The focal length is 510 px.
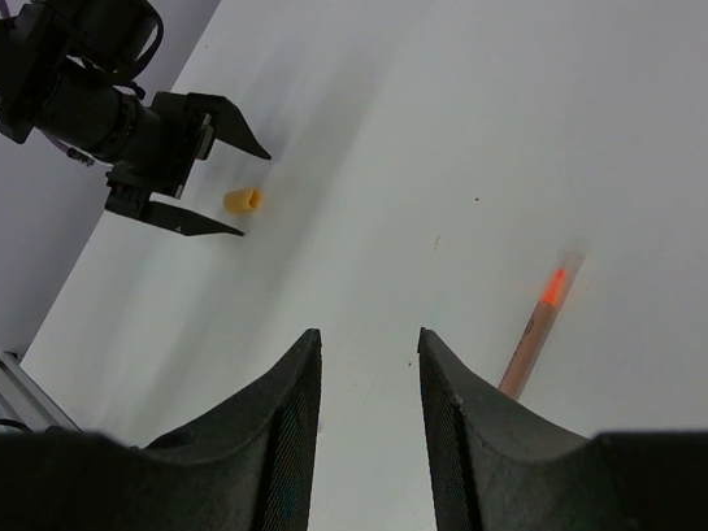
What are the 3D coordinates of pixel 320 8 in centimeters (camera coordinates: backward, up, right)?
(-61.2, 30.9, -4.0)

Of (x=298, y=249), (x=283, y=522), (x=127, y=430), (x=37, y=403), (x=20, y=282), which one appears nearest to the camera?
(x=283, y=522)

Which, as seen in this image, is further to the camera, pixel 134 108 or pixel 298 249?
pixel 298 249

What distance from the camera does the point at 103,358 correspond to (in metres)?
0.584

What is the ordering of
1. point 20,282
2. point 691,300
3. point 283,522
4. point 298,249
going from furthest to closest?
1. point 20,282
2. point 298,249
3. point 691,300
4. point 283,522

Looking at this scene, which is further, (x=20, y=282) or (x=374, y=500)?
(x=20, y=282)

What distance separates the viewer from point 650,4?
14.64 inches

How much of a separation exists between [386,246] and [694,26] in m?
0.273

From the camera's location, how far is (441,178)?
41.8 centimetres

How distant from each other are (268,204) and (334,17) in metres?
0.242

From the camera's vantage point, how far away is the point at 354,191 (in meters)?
0.466

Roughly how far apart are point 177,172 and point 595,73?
345mm

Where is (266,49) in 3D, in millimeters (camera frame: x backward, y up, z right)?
(-642, 270, -109)

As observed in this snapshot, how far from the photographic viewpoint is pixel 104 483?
0.120 feet

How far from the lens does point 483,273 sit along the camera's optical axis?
365mm

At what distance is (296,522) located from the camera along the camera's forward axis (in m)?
0.098

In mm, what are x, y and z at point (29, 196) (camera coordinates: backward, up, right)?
(-696, 92, -436)

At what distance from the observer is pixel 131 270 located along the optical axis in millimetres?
620

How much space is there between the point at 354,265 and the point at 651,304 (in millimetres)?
227

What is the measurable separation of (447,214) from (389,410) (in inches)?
6.20

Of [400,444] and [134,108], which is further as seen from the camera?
[134,108]

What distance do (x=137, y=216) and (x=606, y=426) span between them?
0.409 meters

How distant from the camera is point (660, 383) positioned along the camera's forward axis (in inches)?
10.95
